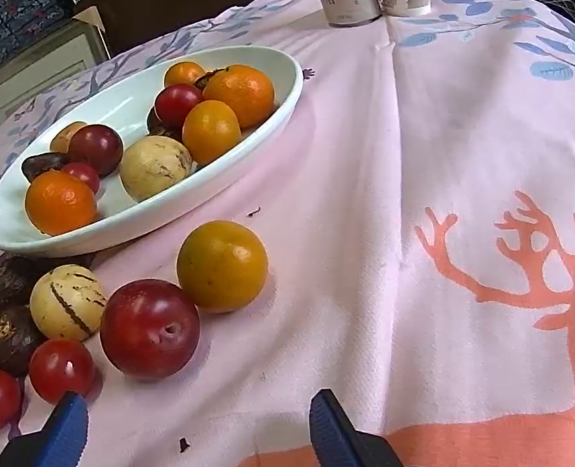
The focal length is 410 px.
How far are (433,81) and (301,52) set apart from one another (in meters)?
0.162

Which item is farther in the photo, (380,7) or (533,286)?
(380,7)

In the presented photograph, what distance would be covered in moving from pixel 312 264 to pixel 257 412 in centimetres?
6.9

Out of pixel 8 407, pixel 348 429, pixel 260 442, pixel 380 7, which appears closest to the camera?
pixel 348 429

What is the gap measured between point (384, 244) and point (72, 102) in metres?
0.531

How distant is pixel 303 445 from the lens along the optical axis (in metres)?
0.119

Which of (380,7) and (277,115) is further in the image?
(380,7)

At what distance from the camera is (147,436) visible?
0.134 m

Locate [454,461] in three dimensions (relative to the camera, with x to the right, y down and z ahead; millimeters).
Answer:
(52, 62, 99)

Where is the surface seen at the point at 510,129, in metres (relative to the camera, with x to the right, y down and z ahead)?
(0.127, -0.061, 0.202)

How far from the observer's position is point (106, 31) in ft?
3.749

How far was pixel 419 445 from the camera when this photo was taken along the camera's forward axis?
0.107 m

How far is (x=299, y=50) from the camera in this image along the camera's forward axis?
39.3cm

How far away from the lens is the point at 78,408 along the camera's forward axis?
96 millimetres

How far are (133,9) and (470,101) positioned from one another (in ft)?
4.009

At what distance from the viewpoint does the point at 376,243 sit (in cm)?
16.8

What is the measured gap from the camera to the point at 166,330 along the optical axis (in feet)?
0.464

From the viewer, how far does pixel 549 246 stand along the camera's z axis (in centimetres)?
15.0

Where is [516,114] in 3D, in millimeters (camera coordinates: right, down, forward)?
(136, -72, 209)

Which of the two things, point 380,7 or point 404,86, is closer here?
point 404,86

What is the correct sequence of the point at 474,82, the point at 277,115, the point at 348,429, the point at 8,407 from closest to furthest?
the point at 348,429, the point at 8,407, the point at 277,115, the point at 474,82

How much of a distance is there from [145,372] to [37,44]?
1.478 meters

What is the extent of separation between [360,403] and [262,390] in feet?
0.116
